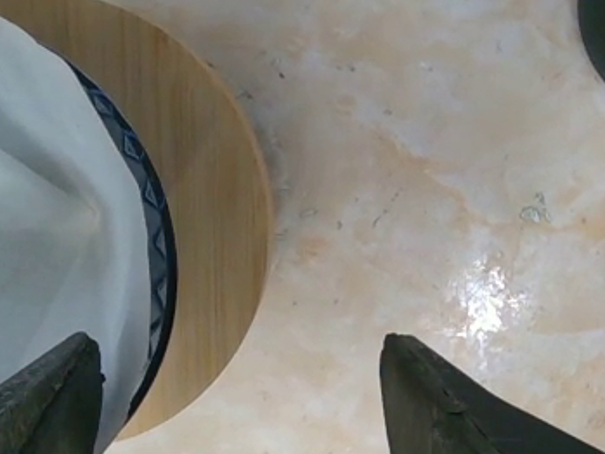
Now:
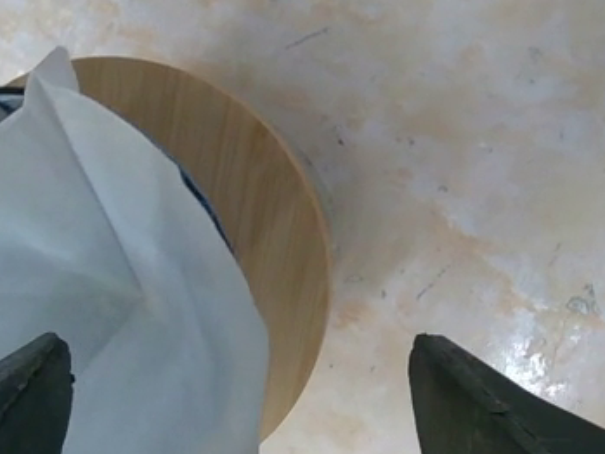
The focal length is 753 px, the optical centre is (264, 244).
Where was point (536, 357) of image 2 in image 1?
[495, 271]
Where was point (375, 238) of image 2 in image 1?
[325, 169]
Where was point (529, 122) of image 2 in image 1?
[466, 37]
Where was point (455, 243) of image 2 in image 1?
[405, 166]
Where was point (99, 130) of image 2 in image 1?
moved
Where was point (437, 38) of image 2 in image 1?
out of view
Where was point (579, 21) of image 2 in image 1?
out of view
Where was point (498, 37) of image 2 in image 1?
out of view
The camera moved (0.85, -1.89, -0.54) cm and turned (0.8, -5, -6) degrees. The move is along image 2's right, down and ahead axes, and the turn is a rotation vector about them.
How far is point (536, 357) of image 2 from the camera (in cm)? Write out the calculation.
Same point in image 1: (495, 271)
Lens distortion: small
Corrected for the turn = (495, 271) rotated by (-0.8, 5, 6) degrees = (564, 311)
Shift in y = 311 - 357 = -46 px
Pixels from centre = 311 - 244 = 67 px
Depth = (focal length × move down - pixels from centre × move ahead) / shift = (753 × (-1.89) - 67 × (-0.54)) / (-46) = (-1423.17 - (-36.18)) / (-46) = -1386.99 / (-46) = 30.2 cm
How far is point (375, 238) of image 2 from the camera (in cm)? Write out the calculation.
Same point in image 1: (325, 169)
Lens distortion: small
Corrected for the turn = (325, 169) rotated by (-0.8, 5, 6) degrees = (399, 189)
Shift in y = 189 - 238 = -49 px
Pixels from centre = 189 - 244 = -55 px
Depth = (focal length × move down - pixels from centre × move ahead) / shift = (753 × (-1.89) - (-55) × (-0.54)) / (-49) = (-1423.17 - 29.7) / (-49) = -1452.87 / (-49) = 29.7 cm
